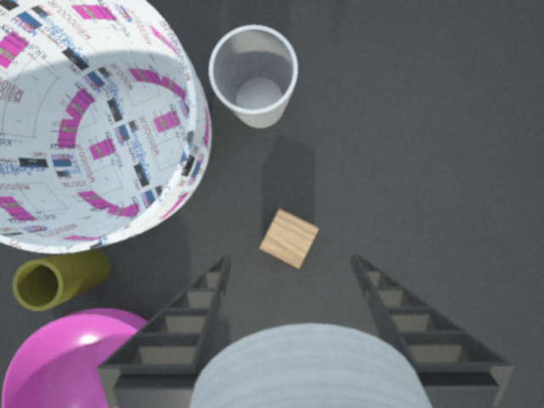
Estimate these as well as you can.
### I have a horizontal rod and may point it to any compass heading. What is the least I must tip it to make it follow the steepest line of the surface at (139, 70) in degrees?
Approx. 67 degrees

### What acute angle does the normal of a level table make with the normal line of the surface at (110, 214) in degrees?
Approx. 69 degrees

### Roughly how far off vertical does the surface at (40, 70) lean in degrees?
Approx. 11 degrees

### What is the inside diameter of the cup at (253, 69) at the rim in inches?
Approx. 2.2 in

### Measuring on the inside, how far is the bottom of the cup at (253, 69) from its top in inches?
Approx. 2.4 in

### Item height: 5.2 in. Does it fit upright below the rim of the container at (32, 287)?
No

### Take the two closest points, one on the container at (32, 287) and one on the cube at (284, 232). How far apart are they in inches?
Approx. 5.5 in

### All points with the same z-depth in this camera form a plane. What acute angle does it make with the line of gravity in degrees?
Approx. 88 degrees

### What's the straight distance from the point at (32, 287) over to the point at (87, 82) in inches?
Approx. 6.8 in

